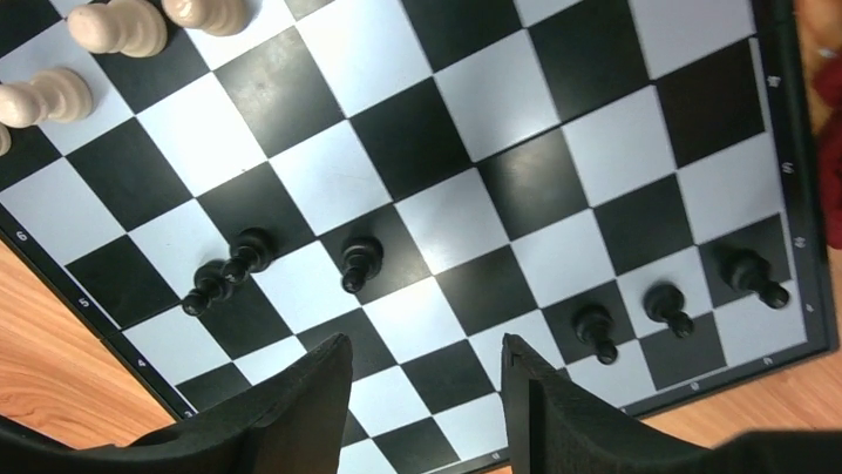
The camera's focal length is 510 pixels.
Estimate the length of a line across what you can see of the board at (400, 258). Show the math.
Real size ≈ 30.7 cm
Endpoints: (24, 258), (826, 258)
Apparent size = 826 - 24 = 802 px
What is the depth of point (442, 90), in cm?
16.3
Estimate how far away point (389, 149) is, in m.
0.171
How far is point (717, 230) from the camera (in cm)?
18.6
